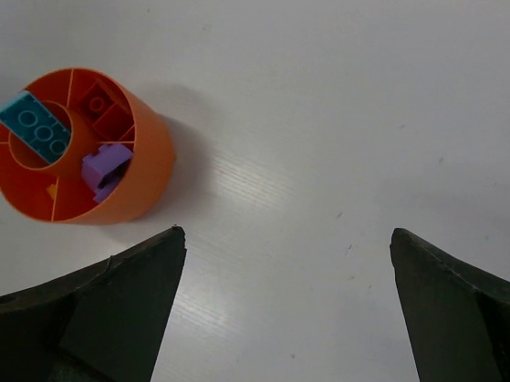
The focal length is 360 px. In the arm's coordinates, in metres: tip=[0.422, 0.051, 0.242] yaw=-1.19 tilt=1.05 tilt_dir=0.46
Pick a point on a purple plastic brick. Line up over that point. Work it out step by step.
Purple plastic brick: at (100, 166)
Where the gripper would land: (326, 247)
Gap right in the image ≈ -0.178 m
Gap up in the image ≈ 0.065 m
Image right, in the arm's axes = (cos(yaw), sin(yaw)) = (cos(-1.19), sin(-1.19)) = (0.372, -0.928)
Image up, in the arm's axes = (-sin(yaw), cos(yaw)) = (0.928, 0.372)
Move = gap right · image right + gap up · image up = -0.178 · (0.372, -0.928) + 0.065 · (0.928, 0.372) = (-0.006, 0.189) m
New position = tip + move = (0.422, 0.051) + (-0.006, 0.189) = (0.416, 0.240) m
Length of the move = √((-0.006)² + 0.189²) = 0.189 m
Already lined up (within 0.02 m)? 0.189 ≥ 0.02, so no
